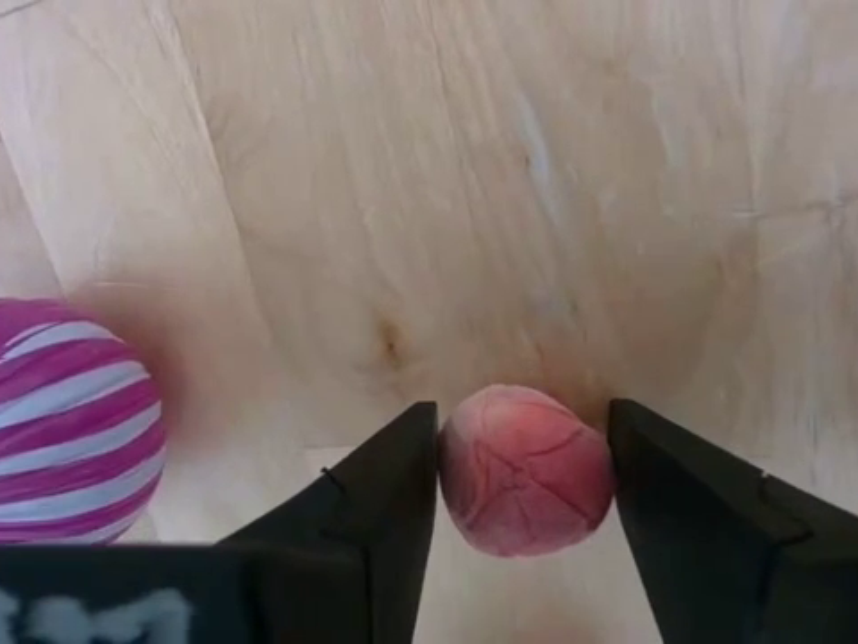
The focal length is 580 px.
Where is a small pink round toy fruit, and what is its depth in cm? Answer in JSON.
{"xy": [526, 471], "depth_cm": 9.1}
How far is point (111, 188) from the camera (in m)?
0.117
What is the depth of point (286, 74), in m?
0.103
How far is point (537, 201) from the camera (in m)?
0.101
